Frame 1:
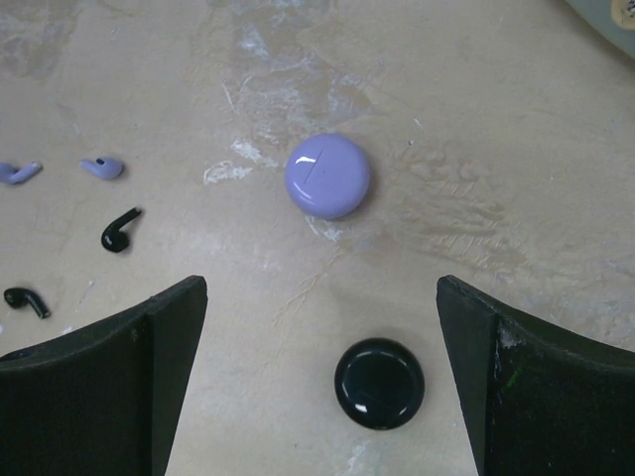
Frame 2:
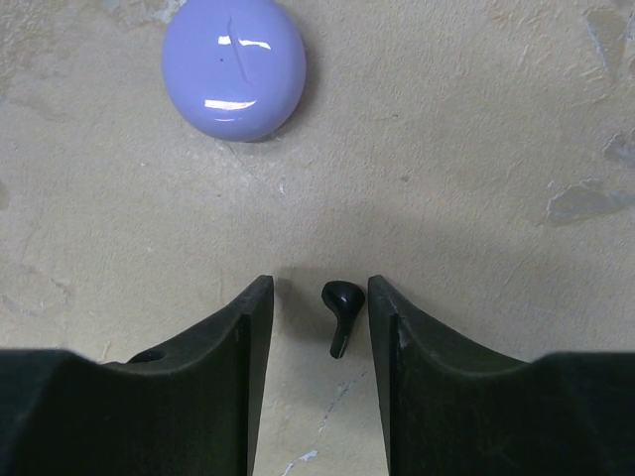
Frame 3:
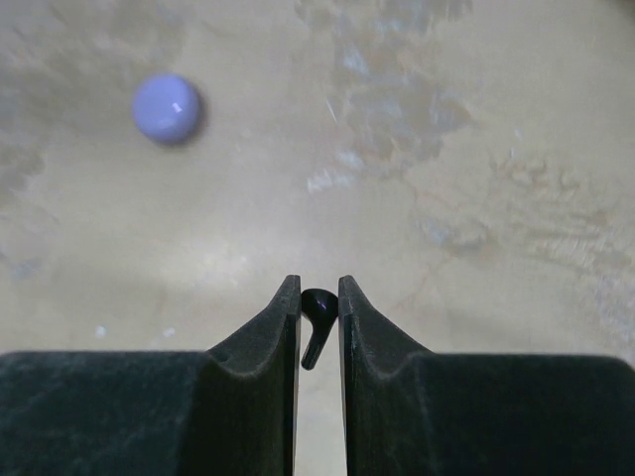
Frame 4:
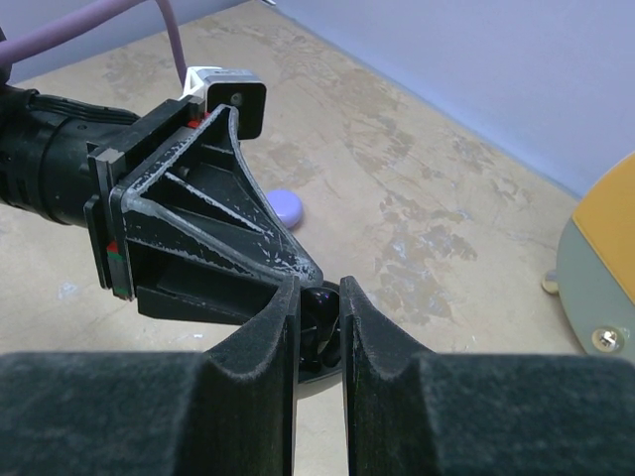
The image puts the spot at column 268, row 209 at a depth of 17.8 cm.
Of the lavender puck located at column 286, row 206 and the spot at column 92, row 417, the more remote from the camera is the lavender puck located at column 286, row 206.
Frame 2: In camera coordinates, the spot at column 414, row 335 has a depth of 8.8 cm.
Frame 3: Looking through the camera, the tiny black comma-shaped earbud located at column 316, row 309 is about 14.4 cm away.
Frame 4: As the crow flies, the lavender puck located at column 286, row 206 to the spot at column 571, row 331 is 32.7 cm.
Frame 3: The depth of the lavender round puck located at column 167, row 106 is 27.1 cm.
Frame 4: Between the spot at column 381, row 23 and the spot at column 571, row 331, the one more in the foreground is the spot at column 571, row 331.
